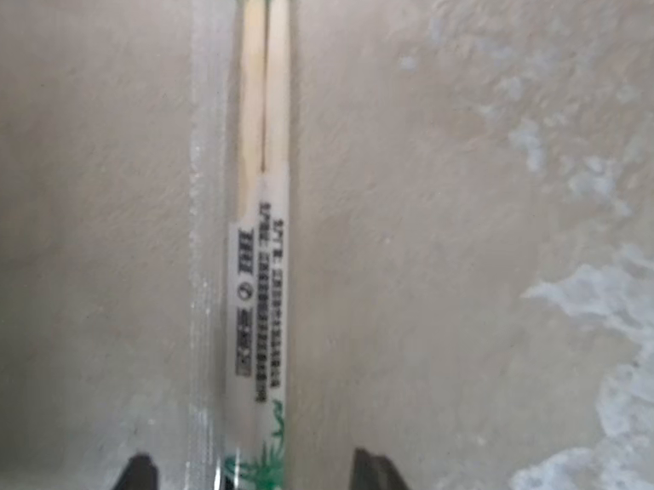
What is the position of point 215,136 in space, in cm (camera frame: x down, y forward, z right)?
(-2.0, 11.2, -2.3)

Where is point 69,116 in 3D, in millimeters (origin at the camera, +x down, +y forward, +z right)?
(-24, 110, -53)

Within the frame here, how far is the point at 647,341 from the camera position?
127 mm

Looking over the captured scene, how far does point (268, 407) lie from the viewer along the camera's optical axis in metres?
0.117

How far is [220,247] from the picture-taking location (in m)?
0.114

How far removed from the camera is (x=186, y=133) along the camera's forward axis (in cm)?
11.3

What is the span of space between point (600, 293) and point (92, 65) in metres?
0.111

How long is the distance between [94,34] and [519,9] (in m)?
0.086

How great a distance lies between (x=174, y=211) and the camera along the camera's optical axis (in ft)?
0.374

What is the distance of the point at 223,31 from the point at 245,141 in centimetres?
2.1

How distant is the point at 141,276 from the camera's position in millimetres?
115

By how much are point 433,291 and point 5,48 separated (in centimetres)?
9.9

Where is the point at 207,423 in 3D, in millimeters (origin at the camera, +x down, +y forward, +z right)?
(33, 118, -25)

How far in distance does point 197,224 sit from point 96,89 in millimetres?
33

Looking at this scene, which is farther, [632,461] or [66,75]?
[632,461]

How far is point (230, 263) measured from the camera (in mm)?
113

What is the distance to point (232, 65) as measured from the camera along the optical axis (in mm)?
110

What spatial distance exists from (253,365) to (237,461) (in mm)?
18

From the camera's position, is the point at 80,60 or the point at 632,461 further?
the point at 632,461

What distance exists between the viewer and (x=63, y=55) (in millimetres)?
109
